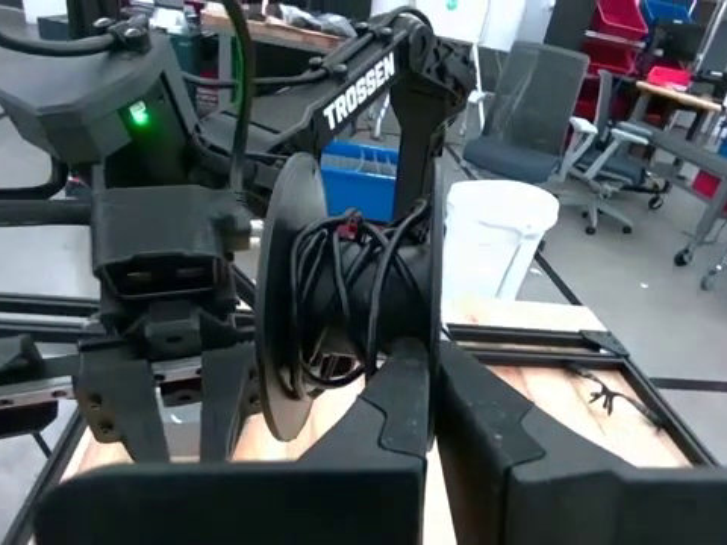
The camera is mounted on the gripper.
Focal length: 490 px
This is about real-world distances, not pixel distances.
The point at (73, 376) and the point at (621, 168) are 386.6 cm apart.
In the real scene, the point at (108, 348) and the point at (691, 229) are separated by 456.7 cm, point to point.
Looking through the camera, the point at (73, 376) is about 21.0 cm away.
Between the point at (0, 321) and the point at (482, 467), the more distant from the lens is the point at (0, 321).
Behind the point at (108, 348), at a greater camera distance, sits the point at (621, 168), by 321.7 cm.
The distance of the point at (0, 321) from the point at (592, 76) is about 402.5 cm.
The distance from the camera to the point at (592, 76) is 362.4 cm.
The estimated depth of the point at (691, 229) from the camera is 382.9 cm.
